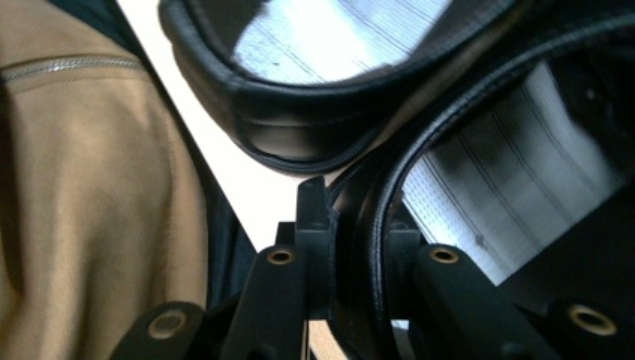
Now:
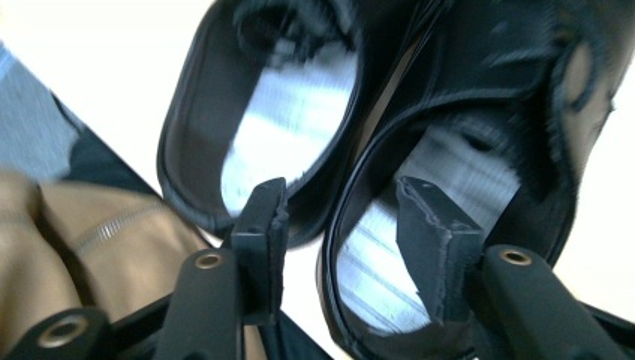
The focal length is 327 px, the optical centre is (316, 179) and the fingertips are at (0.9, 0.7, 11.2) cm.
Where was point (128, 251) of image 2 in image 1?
[77, 103]
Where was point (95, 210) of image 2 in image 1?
[46, 36]
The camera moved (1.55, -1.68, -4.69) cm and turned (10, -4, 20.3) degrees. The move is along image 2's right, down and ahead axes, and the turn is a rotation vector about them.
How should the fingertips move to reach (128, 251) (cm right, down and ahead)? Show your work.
In image 1: (77, 103)
Lens distortion: small
With the camera's turn undone = (77, 103) rotated by (-10, 4, -20.3) degrees = (110, 241)
Parallax in x = 110 - 128 = -18 px
Pixels from centre = 110 - 316 = -206 px
Depth = (focal length × move right - pixels from centre × move ahead) / parallax = (327 × 1.55 - (-206) × (-4.69)) / (-18) = (506.85 - 966.14) / (-18) = -459.29 / (-18) = 25.5 cm
Right of the camera ≈ -14.9 cm
Down from the camera ≈ 5.6 cm
Offset = (right, down, depth) - fingertips = (-14.9, 5.6, 25.5) - (0.9, 0.7, 11.2) = (-15.8, 4.9, 14.3) cm
If I closed now, would that point be between the fingertips? no
